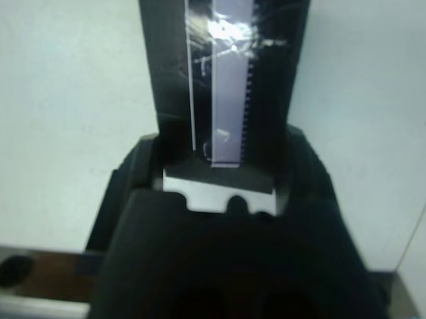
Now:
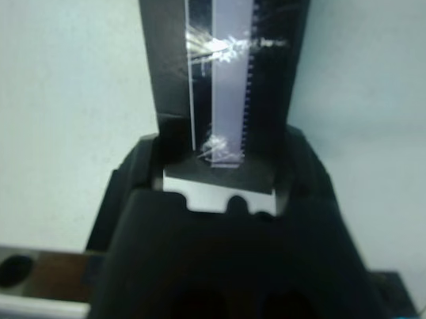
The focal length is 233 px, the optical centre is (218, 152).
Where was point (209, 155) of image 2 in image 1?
moved
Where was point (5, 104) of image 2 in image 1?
[17, 104]
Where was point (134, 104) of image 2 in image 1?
[138, 103]
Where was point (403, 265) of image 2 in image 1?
[368, 236]
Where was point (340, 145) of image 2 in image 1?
[310, 134]
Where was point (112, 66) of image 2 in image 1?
[120, 71]
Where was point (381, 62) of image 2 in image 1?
[337, 67]
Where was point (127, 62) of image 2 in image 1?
[132, 67]
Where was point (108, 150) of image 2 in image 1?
[114, 144]
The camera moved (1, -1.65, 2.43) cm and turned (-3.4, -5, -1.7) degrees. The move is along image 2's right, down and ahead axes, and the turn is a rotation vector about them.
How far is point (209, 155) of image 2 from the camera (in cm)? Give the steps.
Same point in image 1: it moved, so can't triangulate
Depth: about 9.9 cm
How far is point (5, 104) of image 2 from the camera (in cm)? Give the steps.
Same point in image 1: (17, 104)
Lens distortion: small
Corrected for the turn = (17, 104) rotated by (3.4, 5, 1.7) degrees = (49, 88)
Parallax in x = 49 - 5 = 44 px
Pixels from centre = 49 - 218 = -169 px
Depth = (focal length * move right - pixels from centre * move ahead) / parallax = (233 * 1 - (-169) * 2.43) / 44 = (233 - (-410.67)) / 44 = 643.67 / 44 = 14.6 cm
